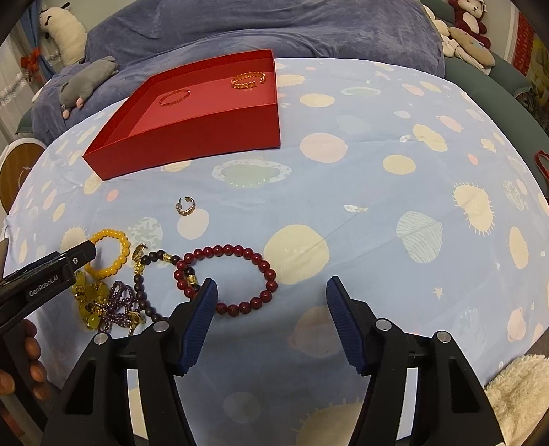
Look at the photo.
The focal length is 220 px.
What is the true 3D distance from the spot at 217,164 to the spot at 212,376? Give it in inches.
Estimated: 7.3in.
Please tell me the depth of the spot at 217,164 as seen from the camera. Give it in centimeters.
That's 20.9cm.
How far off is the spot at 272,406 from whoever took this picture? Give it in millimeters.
99mm or so.
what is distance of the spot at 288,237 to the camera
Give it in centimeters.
Maybe 15.9cm.
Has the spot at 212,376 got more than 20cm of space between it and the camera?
No
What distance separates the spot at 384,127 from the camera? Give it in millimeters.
I'd say 222mm.
